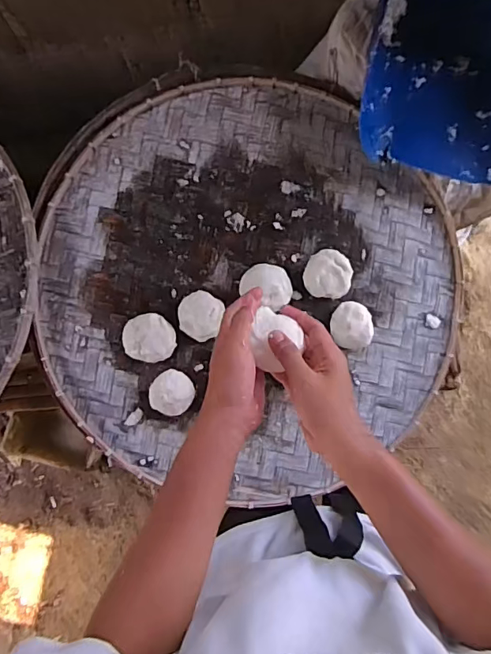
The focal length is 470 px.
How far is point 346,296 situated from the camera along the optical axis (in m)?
0.795

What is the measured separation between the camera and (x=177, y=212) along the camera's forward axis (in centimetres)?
81.5

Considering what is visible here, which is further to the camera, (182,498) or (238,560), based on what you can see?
(238,560)

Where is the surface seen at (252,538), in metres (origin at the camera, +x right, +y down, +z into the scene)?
(0.009, 0.280, 0.621)

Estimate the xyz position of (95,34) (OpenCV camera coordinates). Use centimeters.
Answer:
(-28.3, -55.4, 91.0)

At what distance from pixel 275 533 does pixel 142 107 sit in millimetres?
724

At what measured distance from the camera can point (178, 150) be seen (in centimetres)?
82.8

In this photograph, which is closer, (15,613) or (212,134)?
(212,134)

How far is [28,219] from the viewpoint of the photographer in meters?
0.798

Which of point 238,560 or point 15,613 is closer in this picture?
point 238,560

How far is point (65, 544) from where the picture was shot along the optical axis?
135.1cm

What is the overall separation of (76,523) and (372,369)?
40.75 inches

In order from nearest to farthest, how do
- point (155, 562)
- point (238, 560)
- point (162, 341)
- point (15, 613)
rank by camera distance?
point (155, 562) → point (238, 560) → point (162, 341) → point (15, 613)

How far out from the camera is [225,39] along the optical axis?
37.11 inches

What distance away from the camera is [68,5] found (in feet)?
2.709

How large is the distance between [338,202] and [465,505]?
0.986 m

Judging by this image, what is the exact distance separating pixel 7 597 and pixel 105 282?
3.468 feet

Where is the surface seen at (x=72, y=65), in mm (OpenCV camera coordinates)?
(-351, -531, 976)

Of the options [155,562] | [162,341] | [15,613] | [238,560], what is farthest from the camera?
[15,613]

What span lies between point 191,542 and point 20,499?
1154mm

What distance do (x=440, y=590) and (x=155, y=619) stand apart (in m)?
0.254

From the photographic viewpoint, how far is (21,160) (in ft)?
3.702

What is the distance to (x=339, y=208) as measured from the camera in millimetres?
806
